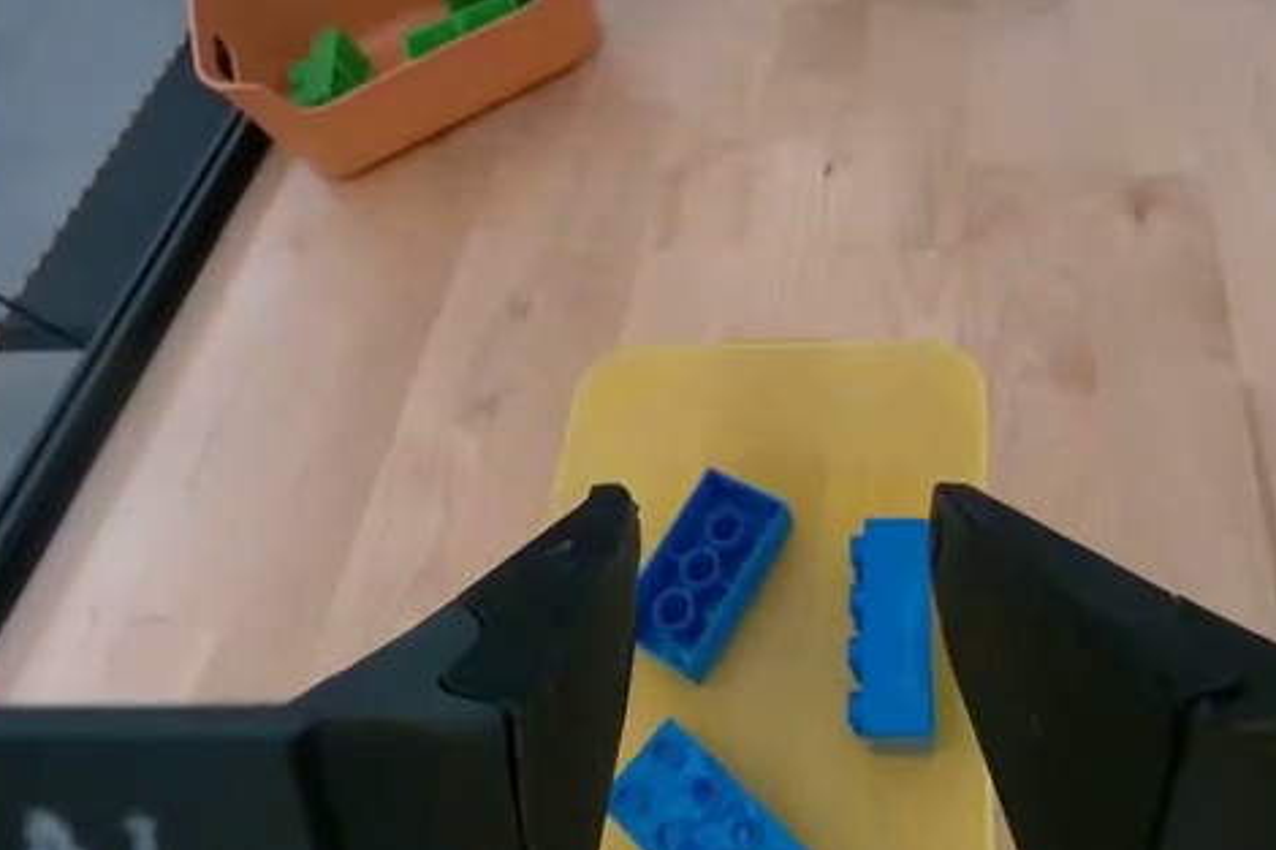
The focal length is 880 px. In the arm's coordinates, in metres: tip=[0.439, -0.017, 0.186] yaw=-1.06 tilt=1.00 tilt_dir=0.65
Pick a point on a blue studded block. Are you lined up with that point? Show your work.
Blue studded block: pixel (891, 707)
Going straight down, the gripper lands at: (882, 817)
Error right in the image ≈ 0.006 m
Error up in the image ≈ 0.022 m
Image right, in the arm's axes = (cos(yaw), sin(yaw)) = (cos(-1.06), sin(-1.06)) = (0.489, -0.872)
Image up, in the arm's axes = (-sin(yaw), cos(yaw)) = (0.872, 0.489)
Move = error right * image right + error up * image up = 0.006 * (0.489, -0.872) + 0.022 * (0.872, 0.489) = (0.022, 0.006) m
Target = tip + move = (0.439, -0.017) + (0.022, 0.006) = (0.461, -0.011) m
Length of the move = sqrt(0.022^2 + 0.006^2) = 0.023 m
Lined up (within 0.02 m)? 0.023 >= 0.02, so no
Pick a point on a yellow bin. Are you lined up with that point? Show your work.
Yellow bin: pixel (842, 422)
Going straight down, the gripper lands at: (882, 817)
Error right in the image ≈ 0.002 m
Error up in the image ≈ 0.117 m
Image right, in the arm's axes = (cos(yaw), sin(yaw)) = (cos(-1.06), sin(-1.06)) = (0.489, -0.872)
Image up, in the arm's axes = (-sin(yaw), cos(yaw)) = (0.872, 0.489)
Move = error right * image right + error up * image up = 0.002 * (0.489, -0.872) + 0.117 * (0.872, 0.489) = (0.103, 0.055) m
Target = tip + move = (0.439, -0.017) + (0.103, 0.055) = (0.542, 0.038) m
Length of the move = sqrt(0.103^2 + 0.055^2) = 0.117 m
Lined up (within 0.02 m)? 0.117 >= 0.02, so no
